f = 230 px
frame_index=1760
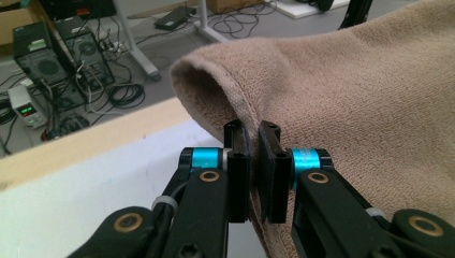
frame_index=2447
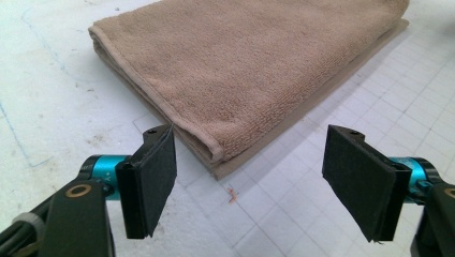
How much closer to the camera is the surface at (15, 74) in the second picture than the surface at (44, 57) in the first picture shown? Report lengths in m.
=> 0.96 meters
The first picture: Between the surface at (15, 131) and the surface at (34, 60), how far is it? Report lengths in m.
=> About 0.42 meters
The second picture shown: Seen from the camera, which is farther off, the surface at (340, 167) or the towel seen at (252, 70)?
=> The towel seen at (252, 70)
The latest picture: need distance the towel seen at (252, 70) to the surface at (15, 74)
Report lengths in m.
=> About 0.21 meters
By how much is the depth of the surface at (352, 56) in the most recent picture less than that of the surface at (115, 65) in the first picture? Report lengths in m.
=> 1.37 meters
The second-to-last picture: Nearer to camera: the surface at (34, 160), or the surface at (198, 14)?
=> The surface at (34, 160)
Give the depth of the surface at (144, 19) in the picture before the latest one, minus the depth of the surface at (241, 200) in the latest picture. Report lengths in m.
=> 1.94 meters
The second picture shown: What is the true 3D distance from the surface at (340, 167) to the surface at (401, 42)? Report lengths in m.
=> About 0.30 meters
